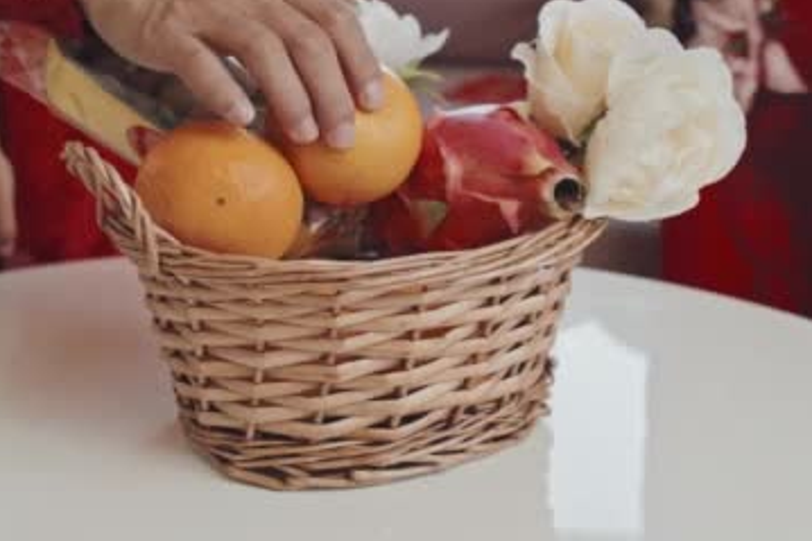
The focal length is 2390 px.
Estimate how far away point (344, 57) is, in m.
1.257
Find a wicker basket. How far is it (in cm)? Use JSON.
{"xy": [347, 347], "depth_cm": 121.5}
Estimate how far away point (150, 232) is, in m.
1.194
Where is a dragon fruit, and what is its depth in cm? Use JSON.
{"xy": [478, 184], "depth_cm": 125.7}
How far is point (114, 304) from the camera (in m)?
1.537
